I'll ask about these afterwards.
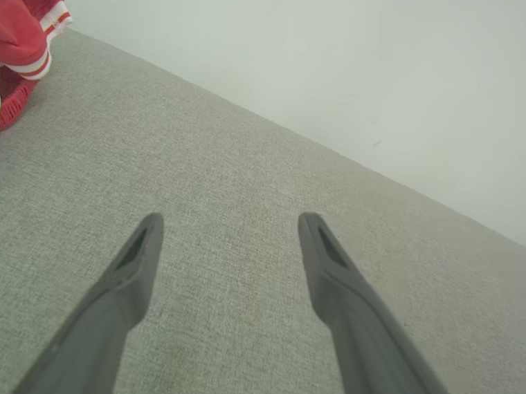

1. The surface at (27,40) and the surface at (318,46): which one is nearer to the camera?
surface at (27,40)
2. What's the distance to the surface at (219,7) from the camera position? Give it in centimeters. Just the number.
53.5
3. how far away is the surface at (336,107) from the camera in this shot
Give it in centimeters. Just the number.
61.9
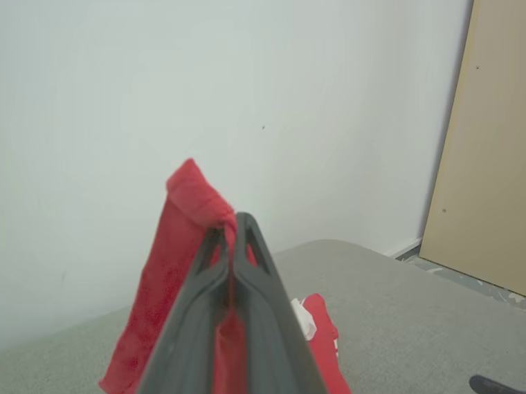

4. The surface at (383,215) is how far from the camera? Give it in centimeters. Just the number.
113.3
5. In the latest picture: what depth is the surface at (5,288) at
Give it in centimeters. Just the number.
42.1
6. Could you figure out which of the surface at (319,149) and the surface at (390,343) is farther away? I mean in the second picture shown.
surface at (319,149)
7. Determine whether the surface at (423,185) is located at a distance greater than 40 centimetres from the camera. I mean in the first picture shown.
yes
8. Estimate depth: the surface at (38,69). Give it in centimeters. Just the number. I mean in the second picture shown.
39.8
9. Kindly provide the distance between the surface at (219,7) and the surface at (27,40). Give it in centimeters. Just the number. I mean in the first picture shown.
39.4
